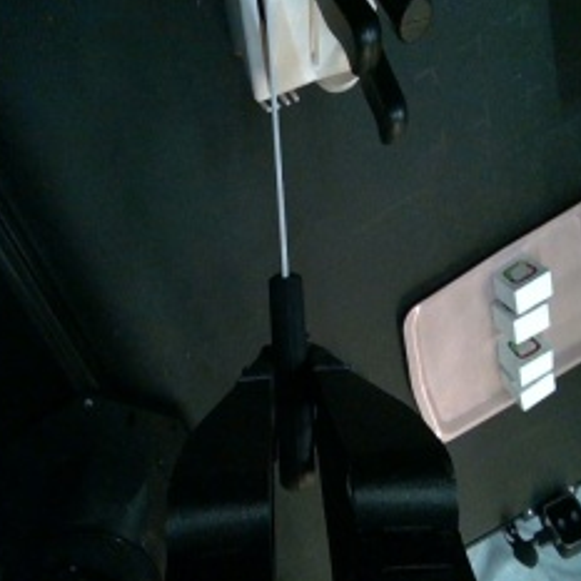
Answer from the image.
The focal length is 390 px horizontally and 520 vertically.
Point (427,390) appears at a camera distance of 16.4 inches.
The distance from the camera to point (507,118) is 13.2 inches.
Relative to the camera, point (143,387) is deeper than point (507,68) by 2.1 inches.
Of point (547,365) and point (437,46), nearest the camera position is point (437,46).
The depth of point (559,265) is 15.2 inches.
